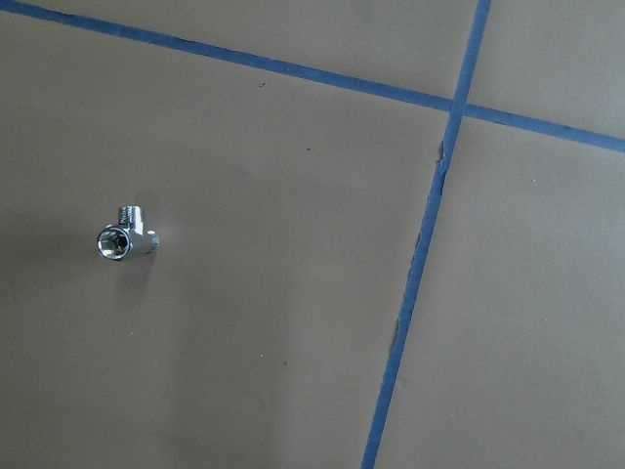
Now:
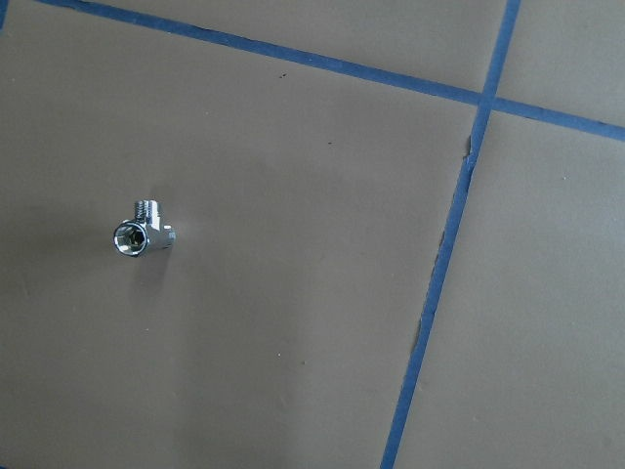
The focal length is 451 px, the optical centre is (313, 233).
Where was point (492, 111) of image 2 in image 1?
[464, 117]
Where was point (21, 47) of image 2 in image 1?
[7, 59]
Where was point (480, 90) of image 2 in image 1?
[452, 97]
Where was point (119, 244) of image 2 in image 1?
[103, 249]
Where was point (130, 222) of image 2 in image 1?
[113, 227]
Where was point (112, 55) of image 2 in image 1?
[96, 66]
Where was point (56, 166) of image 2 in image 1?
[41, 174]
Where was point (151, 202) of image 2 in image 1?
[135, 208]
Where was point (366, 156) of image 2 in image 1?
[344, 161]
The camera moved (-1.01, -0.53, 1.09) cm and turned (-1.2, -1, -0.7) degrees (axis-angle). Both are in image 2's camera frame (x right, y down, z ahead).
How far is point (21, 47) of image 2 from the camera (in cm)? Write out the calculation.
Same point in image 1: (7, 59)
Lens distortion: small
Corrected for the turn = (7, 59) rotated by (1.2, 1, 0.7) degrees = (18, 46)
Shift in x = 18 − 21 = -3 px, too small to triangulate
Depth by eye ≈ 37.1 cm
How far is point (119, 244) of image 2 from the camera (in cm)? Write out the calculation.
Same point in image 1: (103, 249)
Lens distortion: small
Corrected for the turn = (103, 249) rotated by (1.2, 1, 0.7) degrees = (112, 237)
Shift in x = 112 − 119 = -7 px, too small to triangulate
Depth by eye ≈ 31.8 cm
